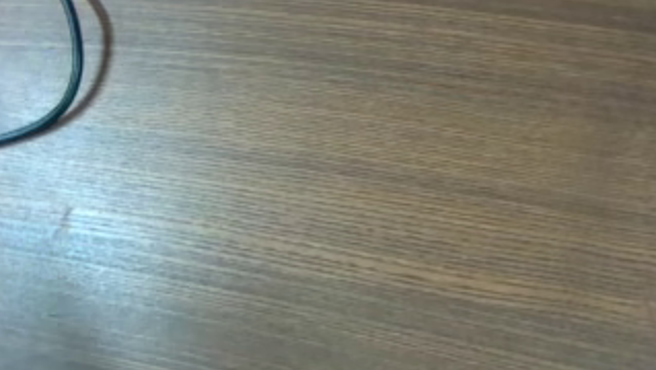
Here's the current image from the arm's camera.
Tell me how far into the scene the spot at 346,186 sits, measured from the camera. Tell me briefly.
Roughly 34.3 centimetres.

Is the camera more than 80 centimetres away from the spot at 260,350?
No

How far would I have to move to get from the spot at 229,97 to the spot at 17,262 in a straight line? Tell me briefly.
Roughly 14.5 centimetres in a straight line.

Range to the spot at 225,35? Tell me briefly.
37.8 centimetres, roughly.

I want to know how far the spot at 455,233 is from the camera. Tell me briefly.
Somewhere near 32.8 centimetres.

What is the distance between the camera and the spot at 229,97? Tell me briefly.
Roughly 36.7 centimetres from the viewpoint.

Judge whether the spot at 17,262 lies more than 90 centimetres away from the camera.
No

